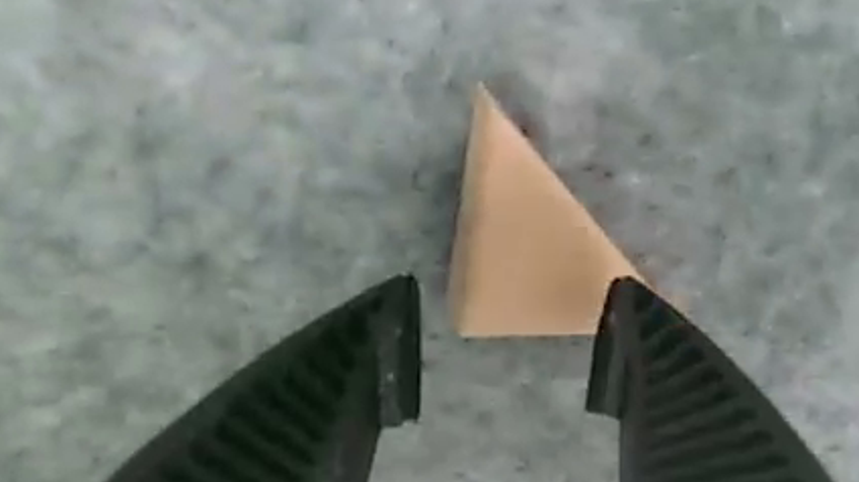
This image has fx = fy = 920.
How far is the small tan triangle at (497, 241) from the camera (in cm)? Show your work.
Physical span ≈ 2.1 cm
Edges: (450, 281), (564, 186)
Apparent span = √((564 − 450)² + (281 − 186)²) = 148 px
Distance = focal length × physical span / apparent span = 920 × 2.1 / 148 = 13.1 cm
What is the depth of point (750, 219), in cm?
14.2
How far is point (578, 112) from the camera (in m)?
0.130
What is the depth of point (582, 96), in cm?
13.0
